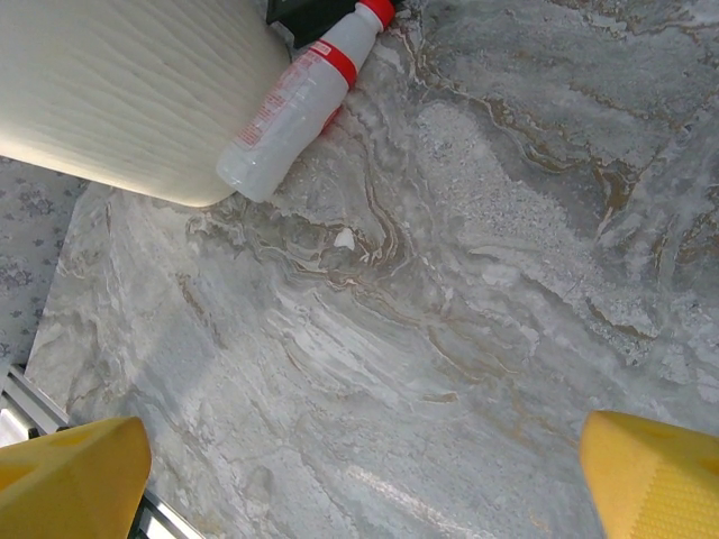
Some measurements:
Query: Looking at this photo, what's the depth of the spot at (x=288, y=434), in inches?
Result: about 14.3 in
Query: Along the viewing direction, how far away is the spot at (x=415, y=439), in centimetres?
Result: about 30.3 cm
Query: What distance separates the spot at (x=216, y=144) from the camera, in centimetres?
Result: about 39.8 cm
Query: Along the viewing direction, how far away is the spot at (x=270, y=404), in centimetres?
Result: about 38.0 cm
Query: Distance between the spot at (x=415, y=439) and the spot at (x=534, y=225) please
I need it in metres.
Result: about 0.166 m
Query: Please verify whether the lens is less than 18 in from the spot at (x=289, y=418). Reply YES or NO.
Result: YES
